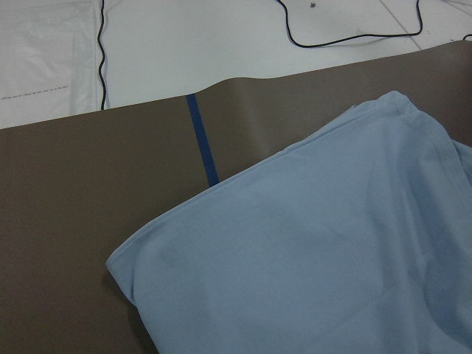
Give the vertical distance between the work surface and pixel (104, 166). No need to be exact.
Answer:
Around 0 cm.
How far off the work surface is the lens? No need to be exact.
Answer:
Around 28 cm.
